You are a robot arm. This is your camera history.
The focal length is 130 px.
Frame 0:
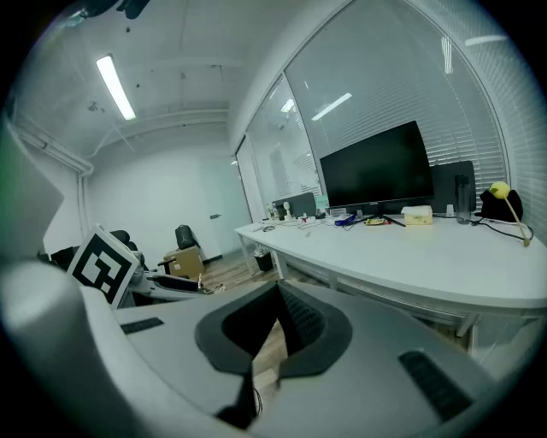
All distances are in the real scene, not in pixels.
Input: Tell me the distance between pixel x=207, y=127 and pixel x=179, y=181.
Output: 1.49m
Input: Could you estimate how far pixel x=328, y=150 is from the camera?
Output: 0.90m
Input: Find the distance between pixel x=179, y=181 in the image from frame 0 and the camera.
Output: 2.39m
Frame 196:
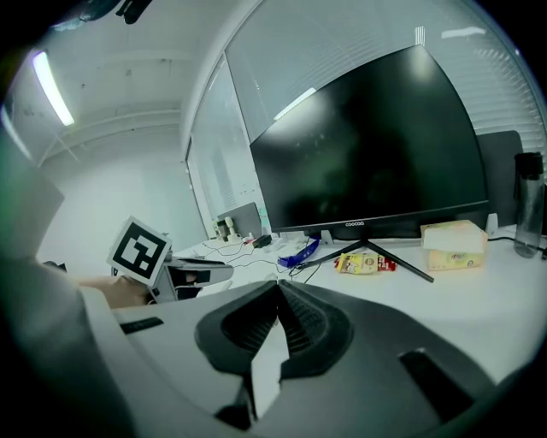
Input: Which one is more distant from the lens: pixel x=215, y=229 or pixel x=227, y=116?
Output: pixel x=215, y=229
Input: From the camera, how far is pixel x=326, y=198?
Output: 0.31m
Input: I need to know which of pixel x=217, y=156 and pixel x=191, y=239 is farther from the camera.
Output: pixel x=191, y=239
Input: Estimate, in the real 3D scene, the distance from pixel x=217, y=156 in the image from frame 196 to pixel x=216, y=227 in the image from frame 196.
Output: 0.70m
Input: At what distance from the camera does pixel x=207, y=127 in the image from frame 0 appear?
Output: 2.57m
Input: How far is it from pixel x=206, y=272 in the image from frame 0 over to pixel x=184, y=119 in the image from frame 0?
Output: 3.50m
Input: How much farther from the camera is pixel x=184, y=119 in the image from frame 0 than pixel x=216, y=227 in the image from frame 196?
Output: 0.99m
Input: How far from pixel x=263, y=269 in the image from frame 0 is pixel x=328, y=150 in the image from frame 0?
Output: 1.81m
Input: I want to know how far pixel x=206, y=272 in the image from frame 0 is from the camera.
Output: 2.27m
